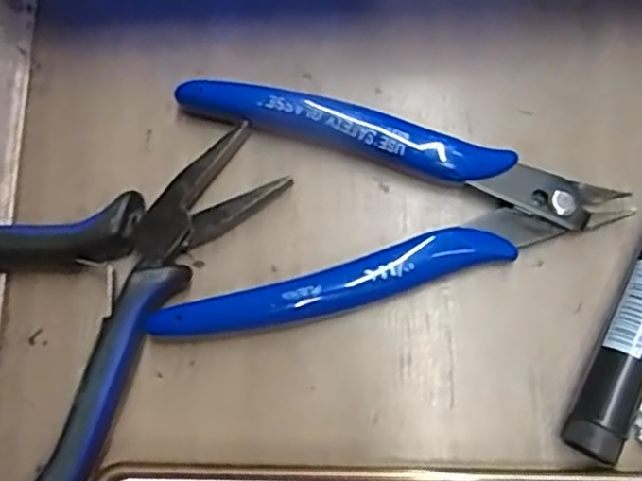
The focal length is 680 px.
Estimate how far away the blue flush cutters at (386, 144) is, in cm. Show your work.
Edges: (150, 331), (625, 193)
Real size ≈ 13.1 cm
Apparent size = √((625 - 150)² + (331 - 193)²) = 495 px
Depth = focal length × real size / apparent size = 680 × 13.1 / 495 = 18.0 cm
